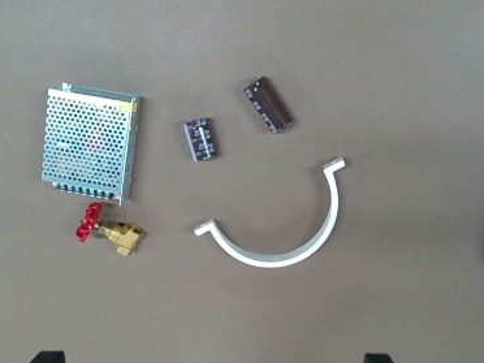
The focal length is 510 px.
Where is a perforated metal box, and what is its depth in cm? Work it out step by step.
Location: (90, 122)
Edge pixels: (82, 195), (95, 89)
Span in pixels = sqrt((95 - 82)^2 + (195 - 89)^2) = 107 px
Real span ≈ 12.6 cm
Distance from the camera = focal length * real span / span in pixels = 510 * 12.6 / 107 = 60.1 cm
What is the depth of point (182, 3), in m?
0.579
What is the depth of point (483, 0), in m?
0.559
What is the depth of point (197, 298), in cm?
66.0
